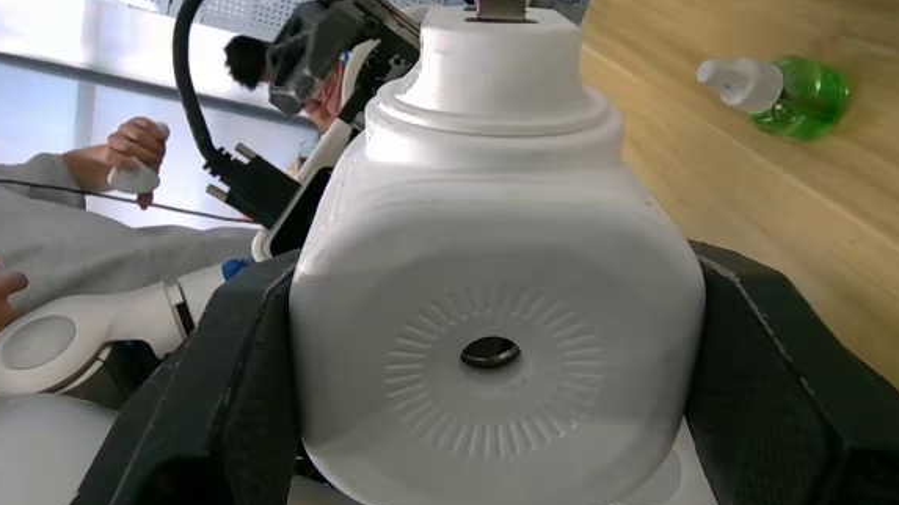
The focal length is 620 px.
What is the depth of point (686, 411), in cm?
9.0
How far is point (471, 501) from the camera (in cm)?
9.1
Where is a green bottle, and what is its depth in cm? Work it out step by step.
Position in the image: (796, 98)
Edges: (698, 71), (845, 111)
Apparent size = √((845 − 698)² + (111 − 71)²) = 152 px
Real size ≈ 8.4 cm
Depth = focal length × real size ÷ apparent size = 620 × 8.4 ÷ 152 = 34.3 cm
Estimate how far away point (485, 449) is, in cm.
8.8
